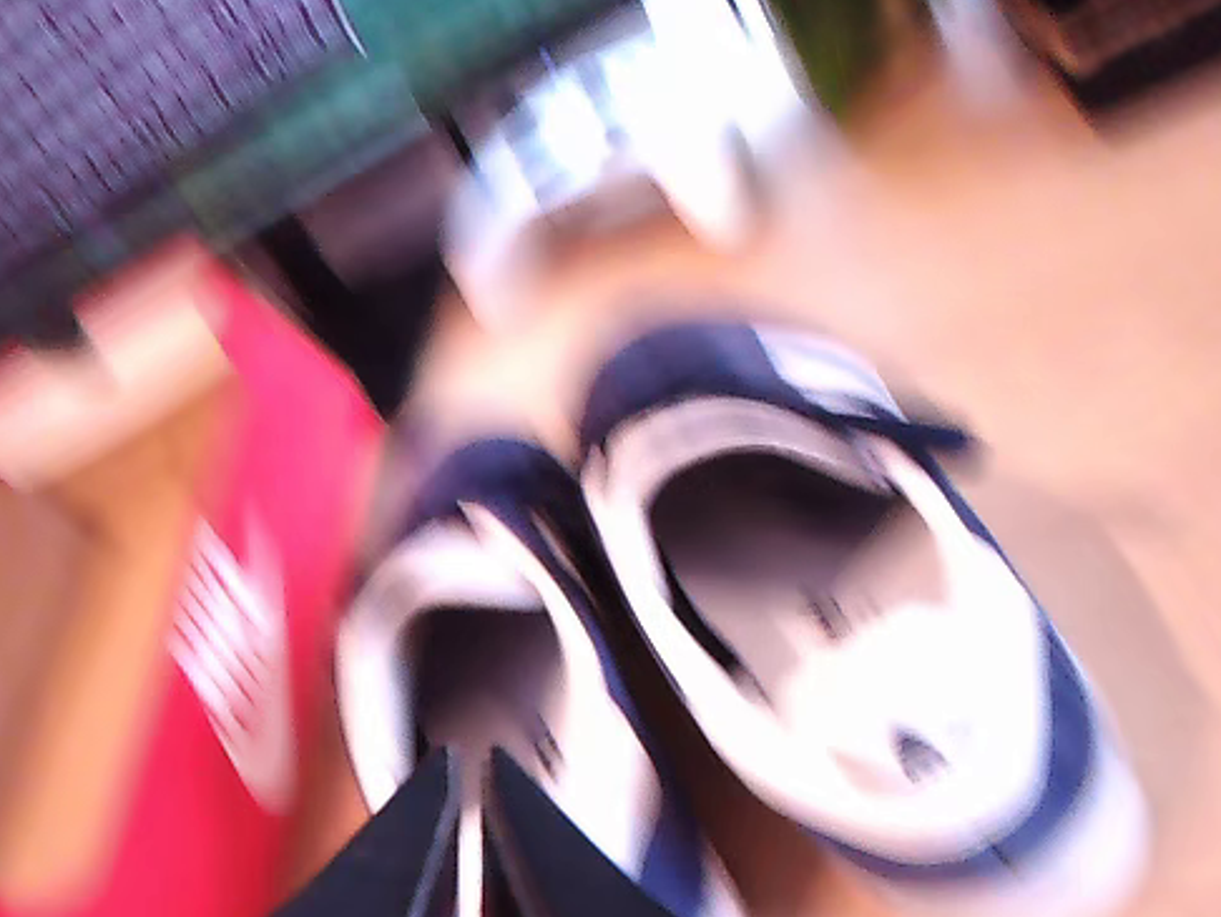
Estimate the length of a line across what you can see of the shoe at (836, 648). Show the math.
Real size: about 7.6 cm
Opposite edges: (697, 719), (1006, 562)
Size in pixels = sqrt((1006 - 697)^2 + (719 - 562)^2) = 347 px
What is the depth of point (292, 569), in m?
0.481
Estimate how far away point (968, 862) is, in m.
0.237
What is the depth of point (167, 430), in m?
0.596
